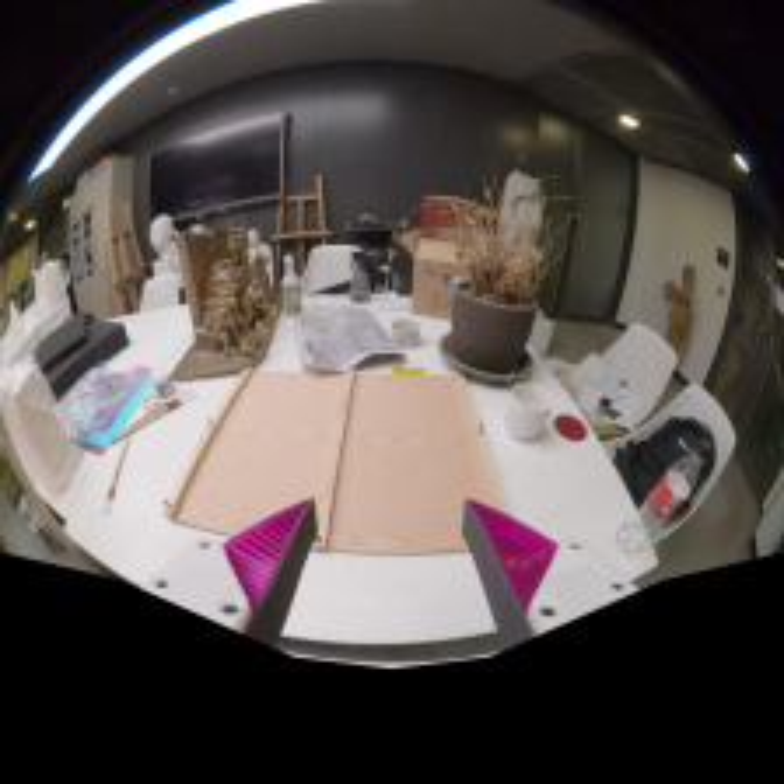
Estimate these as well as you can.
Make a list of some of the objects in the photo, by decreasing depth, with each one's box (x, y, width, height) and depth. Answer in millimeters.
- white chair: [301, 245, 59, 53], 1879 mm
- white chair: [140, 273, 38, 39], 1567 mm
- white chair: [546, 322, 133, 102], 1130 mm
- glass bottle: [280, 256, 21, 59], 976 mm
- cardboard box: [413, 238, 53, 80], 958 mm
- newspaper: [298, 308, 104, 63], 905 mm
- brown relief sculpture: [175, 231, 105, 151], 750 mm
- red round coaster: [553, 416, 35, 25], 618 mm
- white mug: [504, 382, 49, 59], 613 mm
- wooden board: [168, 371, 336, 185], 530 mm

